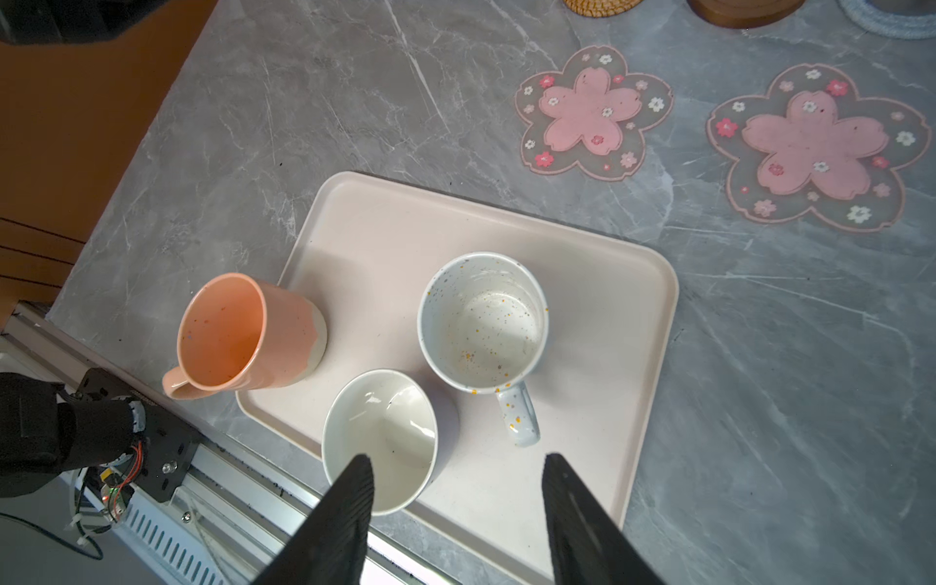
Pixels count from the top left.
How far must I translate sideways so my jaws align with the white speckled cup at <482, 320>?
Roughly 2.7 centimetres right for the white speckled cup at <482, 320>.
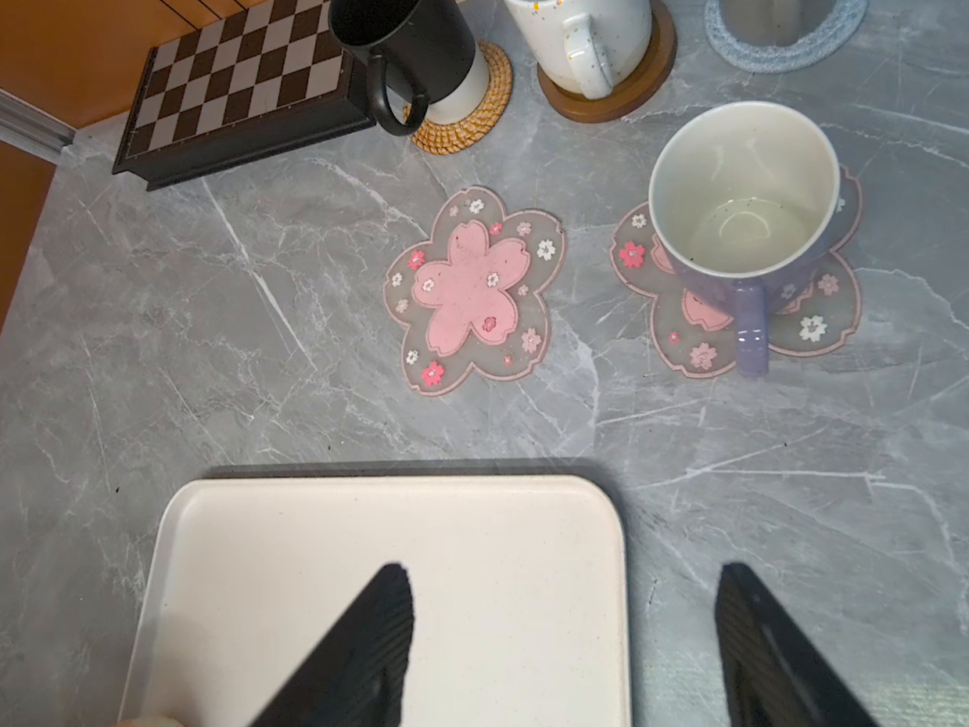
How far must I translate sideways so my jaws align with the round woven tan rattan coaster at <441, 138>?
Roughly 9.7 centimetres left for the round woven tan rattan coaster at <441, 138>.
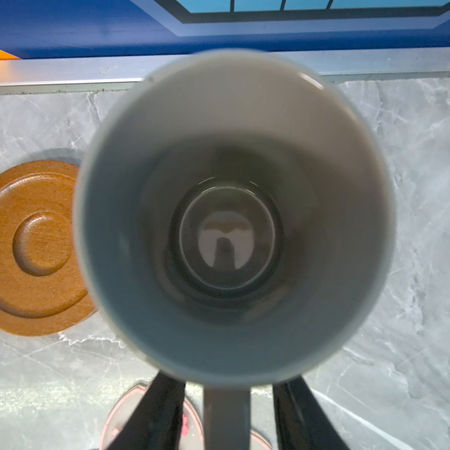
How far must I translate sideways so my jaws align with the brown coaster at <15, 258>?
Roughly 14.0 centimetres left for the brown coaster at <15, 258>.
